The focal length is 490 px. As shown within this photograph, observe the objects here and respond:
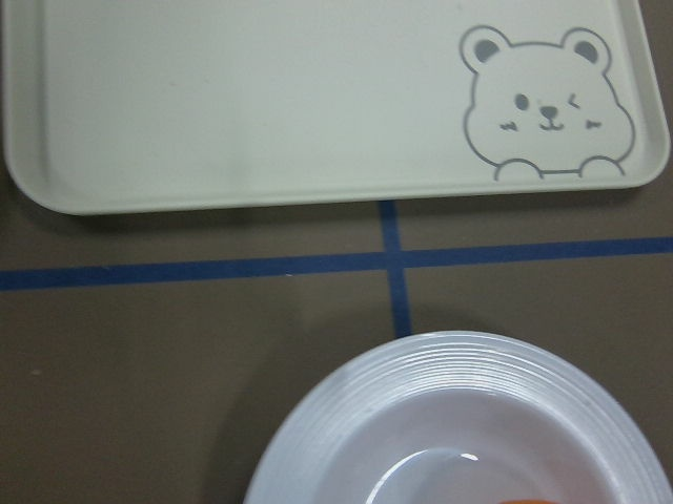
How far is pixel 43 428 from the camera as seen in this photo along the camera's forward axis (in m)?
0.245

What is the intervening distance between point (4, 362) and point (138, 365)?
0.066 m

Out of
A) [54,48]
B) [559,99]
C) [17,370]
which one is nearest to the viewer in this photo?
[17,370]

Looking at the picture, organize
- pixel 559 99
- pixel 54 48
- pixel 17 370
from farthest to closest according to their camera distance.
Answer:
1. pixel 559 99
2. pixel 54 48
3. pixel 17 370

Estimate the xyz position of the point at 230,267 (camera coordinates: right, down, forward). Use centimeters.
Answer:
(-5.8, 0.7, 26.7)

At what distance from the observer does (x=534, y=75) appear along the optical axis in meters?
0.311

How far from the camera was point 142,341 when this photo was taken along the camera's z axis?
0.256 m

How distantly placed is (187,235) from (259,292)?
0.164ft

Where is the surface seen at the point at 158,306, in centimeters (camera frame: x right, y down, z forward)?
(-9.5, 2.8, 26.0)

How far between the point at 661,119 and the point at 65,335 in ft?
1.248

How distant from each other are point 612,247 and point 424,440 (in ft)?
0.554

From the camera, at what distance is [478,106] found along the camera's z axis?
302mm

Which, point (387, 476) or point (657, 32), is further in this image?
point (657, 32)

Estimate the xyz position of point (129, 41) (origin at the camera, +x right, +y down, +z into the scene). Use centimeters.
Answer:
(-11.7, -12.1, 27.7)

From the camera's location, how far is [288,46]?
292mm

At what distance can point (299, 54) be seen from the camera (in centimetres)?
29.2

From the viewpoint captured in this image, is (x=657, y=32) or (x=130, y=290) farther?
(x=657, y=32)

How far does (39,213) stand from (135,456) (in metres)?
0.137

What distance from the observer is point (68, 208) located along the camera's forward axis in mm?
259

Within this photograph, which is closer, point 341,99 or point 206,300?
point 206,300

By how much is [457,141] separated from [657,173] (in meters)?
0.132

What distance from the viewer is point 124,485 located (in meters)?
0.245

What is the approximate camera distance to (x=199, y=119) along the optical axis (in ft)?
0.907
